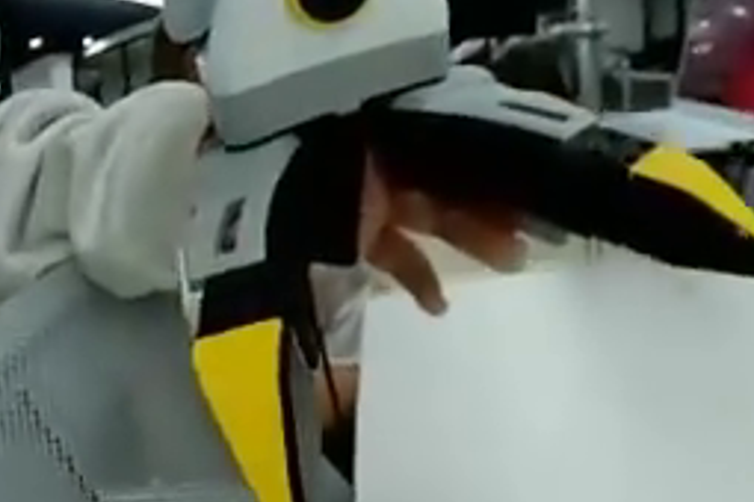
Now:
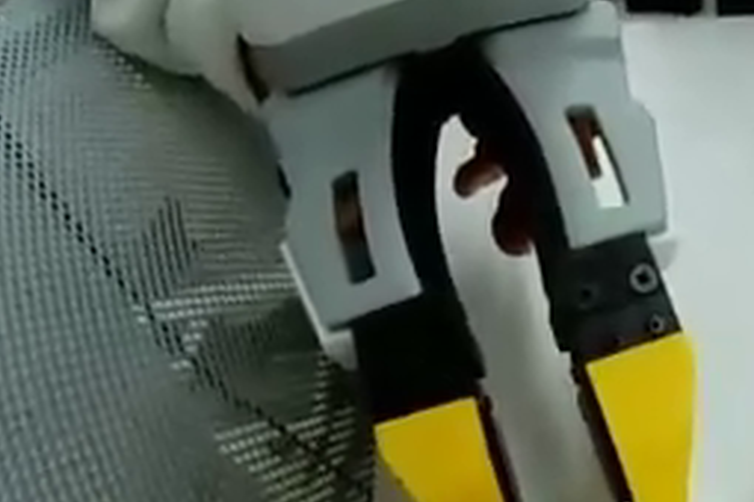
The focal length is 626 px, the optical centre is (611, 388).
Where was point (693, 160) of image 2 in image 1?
[595, 433]
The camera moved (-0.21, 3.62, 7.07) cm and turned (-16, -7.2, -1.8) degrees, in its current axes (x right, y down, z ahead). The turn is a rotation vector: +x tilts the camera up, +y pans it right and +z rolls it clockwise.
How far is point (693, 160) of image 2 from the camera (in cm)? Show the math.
Match in image 1: (595, 433)
Lens distortion: too large to triangulate
Depth by eye ≈ 28.9 cm
